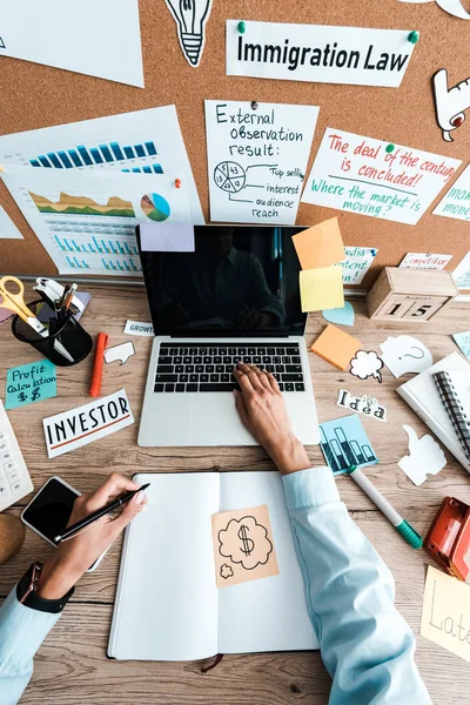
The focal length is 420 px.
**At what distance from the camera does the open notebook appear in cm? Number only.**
58.6

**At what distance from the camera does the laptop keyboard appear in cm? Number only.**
76.5

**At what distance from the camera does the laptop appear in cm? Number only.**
79.8

